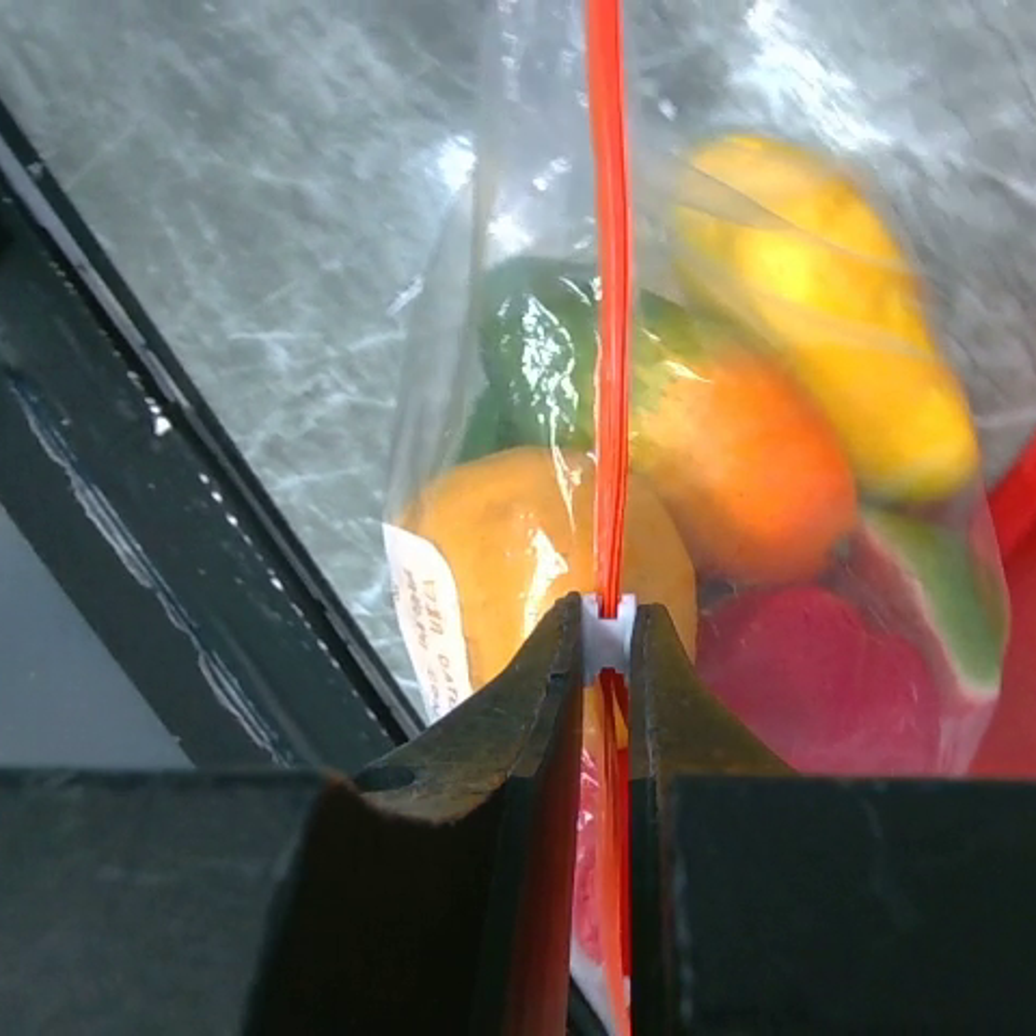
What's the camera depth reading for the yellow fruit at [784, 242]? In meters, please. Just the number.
0.219
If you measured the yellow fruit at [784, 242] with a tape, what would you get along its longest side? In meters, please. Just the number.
0.114
